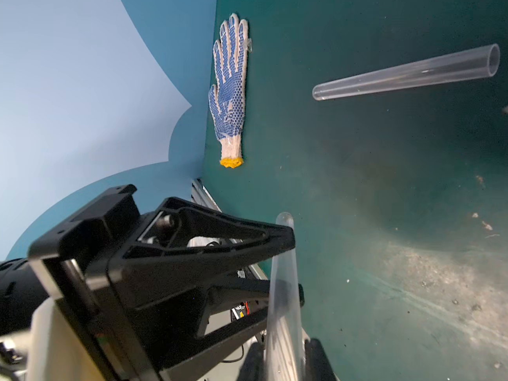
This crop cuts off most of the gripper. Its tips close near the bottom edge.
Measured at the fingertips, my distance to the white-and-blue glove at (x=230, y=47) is 42.2 cm.
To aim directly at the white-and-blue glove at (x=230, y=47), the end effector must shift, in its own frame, up.
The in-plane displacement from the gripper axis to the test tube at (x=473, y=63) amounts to 11.2 cm to the right and 9.0 cm up.
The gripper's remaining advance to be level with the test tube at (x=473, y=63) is 11.2 cm.
